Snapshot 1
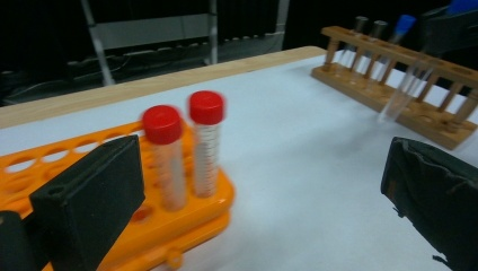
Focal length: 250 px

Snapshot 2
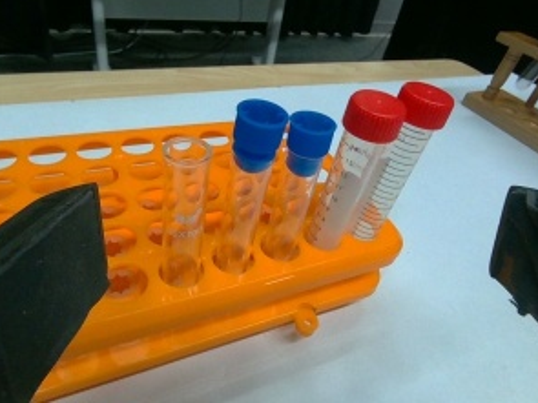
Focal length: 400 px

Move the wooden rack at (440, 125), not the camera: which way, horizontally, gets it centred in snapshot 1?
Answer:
left
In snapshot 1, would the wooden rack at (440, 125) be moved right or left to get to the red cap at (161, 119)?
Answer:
left
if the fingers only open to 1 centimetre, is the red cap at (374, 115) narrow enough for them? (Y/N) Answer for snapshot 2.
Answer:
N
